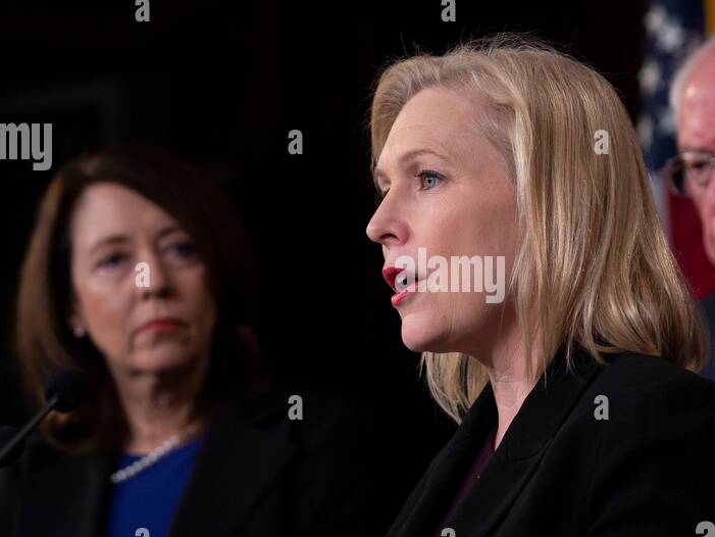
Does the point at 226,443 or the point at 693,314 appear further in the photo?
the point at 226,443

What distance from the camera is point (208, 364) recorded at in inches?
115

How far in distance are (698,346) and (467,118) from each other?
396 millimetres

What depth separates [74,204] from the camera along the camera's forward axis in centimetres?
302

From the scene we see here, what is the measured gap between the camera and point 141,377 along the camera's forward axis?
290 centimetres

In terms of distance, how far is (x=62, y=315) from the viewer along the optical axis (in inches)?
120

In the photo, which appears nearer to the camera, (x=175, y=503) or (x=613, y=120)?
(x=613, y=120)

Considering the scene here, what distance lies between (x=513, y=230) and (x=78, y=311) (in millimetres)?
1427

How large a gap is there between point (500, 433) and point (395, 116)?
481 mm

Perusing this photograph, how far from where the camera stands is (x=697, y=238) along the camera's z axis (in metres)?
3.68

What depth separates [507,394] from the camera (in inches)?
73.6

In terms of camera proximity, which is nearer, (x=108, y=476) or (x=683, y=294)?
(x=683, y=294)

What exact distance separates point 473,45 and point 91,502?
1.19 metres

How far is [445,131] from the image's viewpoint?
1860mm

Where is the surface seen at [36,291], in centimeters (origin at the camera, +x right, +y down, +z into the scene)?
(-63, 5, 304)

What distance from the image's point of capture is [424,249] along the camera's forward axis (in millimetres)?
1805

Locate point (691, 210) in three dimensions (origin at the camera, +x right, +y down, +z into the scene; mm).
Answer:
(818, -142, 3679)

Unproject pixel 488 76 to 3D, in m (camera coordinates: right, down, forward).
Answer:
(0.16, -0.24, 1.90)

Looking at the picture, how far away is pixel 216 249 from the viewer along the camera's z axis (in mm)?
2878

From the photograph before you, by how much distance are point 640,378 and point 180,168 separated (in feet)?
4.95

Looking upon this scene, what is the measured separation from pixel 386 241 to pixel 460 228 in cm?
10
